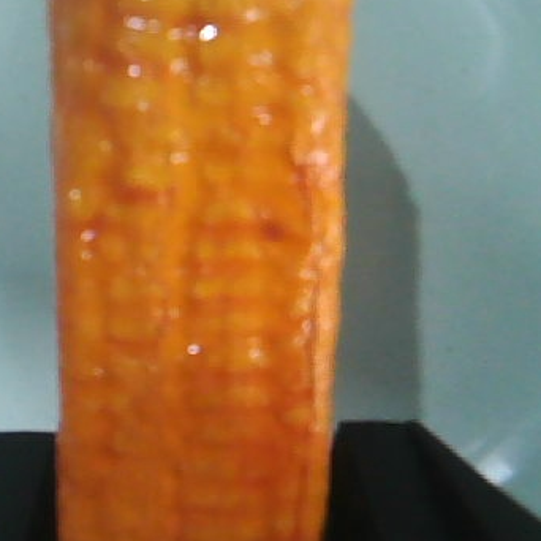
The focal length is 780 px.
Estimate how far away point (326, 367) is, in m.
0.10
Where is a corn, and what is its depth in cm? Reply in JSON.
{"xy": [200, 24], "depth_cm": 8.4}
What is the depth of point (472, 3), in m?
0.14
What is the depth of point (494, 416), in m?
0.15
